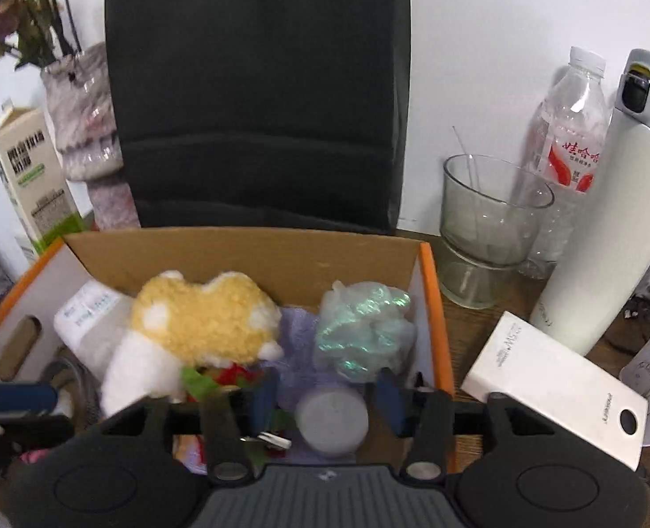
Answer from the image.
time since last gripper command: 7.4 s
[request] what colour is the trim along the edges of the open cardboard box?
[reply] The trim is orange.
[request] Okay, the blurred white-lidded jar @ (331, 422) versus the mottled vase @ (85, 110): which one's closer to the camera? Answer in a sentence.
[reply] Of the blurred white-lidded jar @ (331, 422) and the mottled vase @ (85, 110), the shallower in depth is the blurred white-lidded jar.
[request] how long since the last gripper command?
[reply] It has been 7.4 s since the last gripper command.
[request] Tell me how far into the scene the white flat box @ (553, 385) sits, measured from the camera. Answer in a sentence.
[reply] Seen from the camera, the white flat box @ (553, 385) lies at a depth of 163 mm.
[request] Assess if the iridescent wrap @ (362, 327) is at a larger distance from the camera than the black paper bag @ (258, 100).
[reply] no
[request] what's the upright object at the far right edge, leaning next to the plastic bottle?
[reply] a tall white flask
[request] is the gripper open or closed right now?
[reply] The gripper is open, with its two jaws apart.
